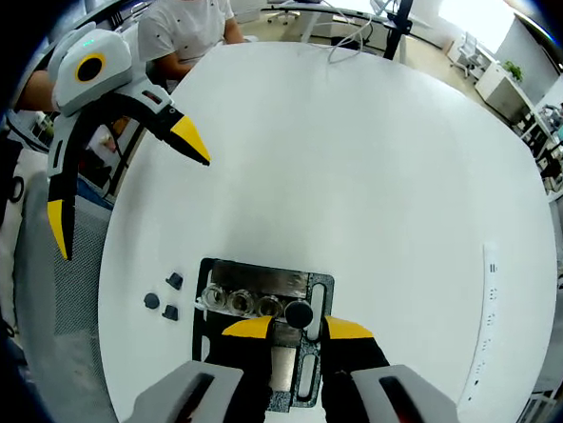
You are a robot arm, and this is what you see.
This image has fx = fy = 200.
Query: Next: the stopper at (299, 314) or point (428, 203), which is closer to the camera? Reply in plain English.
Result: The stopper at (299, 314) is closest.
Query: I'd like the distance from the camera to point (142, 354). Answer in m. Reply in plain English.
Result: That's 0.161 m.
Query: What is the Euclidean distance between point (300, 74) and the stopper at (299, 314), in m? Reply in plain English.
Result: Somewhere around 0.369 m.
Query: Depth estimate for point (240, 230), please. Answer in m. Reply in plain English.
Result: Close to 0.212 m.
Query: What's the z-distance of point (300, 74) from the camera, in m? Reply in plain English.
Result: I'd say 0.307 m.
Query: From point (442, 95), how far is point (240, 230), in m? Reply in plain English.
Result: Looks like 0.529 m.
Query: Along the viewing direction, how far away is point (139, 342), in m? Reply in plain English.
Result: Roughly 0.167 m.
Query: Is point (442, 95) farther from the camera than point (317, 336), or is it the other way around? Reply in plain English.
Result: The more distant is point (442, 95).
